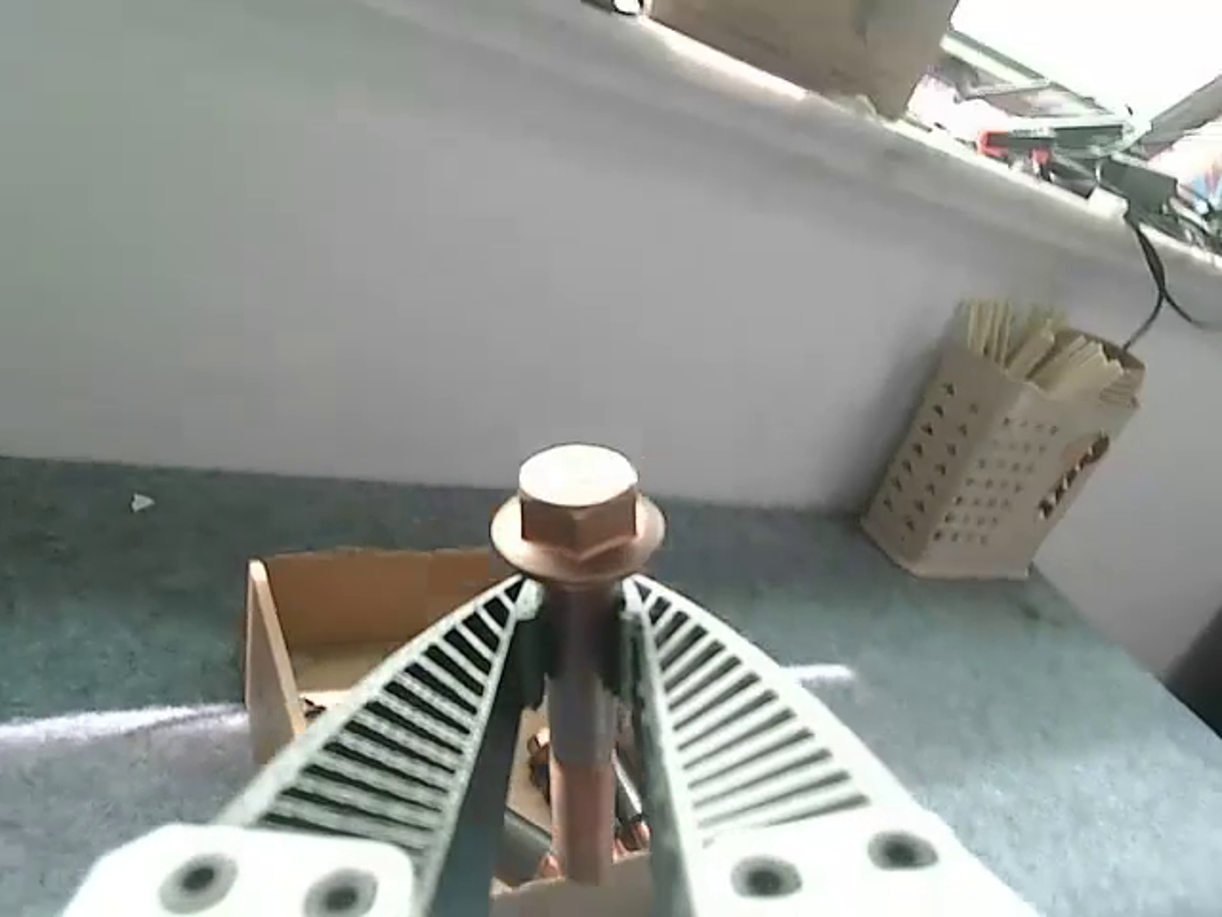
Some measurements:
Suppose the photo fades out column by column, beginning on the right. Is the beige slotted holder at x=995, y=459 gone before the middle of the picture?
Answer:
yes
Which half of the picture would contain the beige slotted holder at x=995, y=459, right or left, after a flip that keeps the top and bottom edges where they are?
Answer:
left
